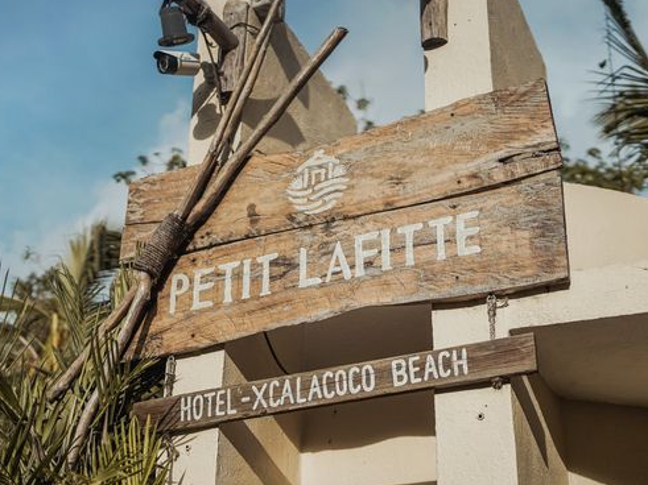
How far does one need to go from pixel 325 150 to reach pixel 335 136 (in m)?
2.11

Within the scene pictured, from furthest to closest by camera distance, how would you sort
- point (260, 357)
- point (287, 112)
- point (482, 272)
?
point (287, 112)
point (260, 357)
point (482, 272)

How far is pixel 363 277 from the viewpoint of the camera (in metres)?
5.61

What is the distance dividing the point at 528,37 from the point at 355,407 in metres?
2.96

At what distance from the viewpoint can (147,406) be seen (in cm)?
582

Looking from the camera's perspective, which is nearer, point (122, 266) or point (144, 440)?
point (144, 440)

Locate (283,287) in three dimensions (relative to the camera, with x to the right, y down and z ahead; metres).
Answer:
(-0.23, 0.26, 5.87)

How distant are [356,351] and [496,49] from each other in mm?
2156

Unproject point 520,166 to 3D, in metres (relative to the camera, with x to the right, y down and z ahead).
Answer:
(1.05, -0.40, 5.40)

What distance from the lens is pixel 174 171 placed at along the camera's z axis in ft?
22.3

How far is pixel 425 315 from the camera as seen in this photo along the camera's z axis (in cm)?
659

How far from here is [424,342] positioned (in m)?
6.60

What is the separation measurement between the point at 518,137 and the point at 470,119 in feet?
1.11

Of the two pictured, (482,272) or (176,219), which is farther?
(176,219)

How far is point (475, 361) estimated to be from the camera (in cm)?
497

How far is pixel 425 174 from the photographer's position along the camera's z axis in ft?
18.7

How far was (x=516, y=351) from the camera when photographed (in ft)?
16.1

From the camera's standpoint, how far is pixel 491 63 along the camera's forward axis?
6076mm

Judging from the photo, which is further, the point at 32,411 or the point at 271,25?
the point at 271,25

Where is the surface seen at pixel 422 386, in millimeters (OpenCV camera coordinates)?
(490, 716, 5042)

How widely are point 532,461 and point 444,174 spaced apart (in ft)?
5.33

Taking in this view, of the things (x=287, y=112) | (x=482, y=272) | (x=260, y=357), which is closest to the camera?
(x=482, y=272)

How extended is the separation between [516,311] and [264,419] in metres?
1.87
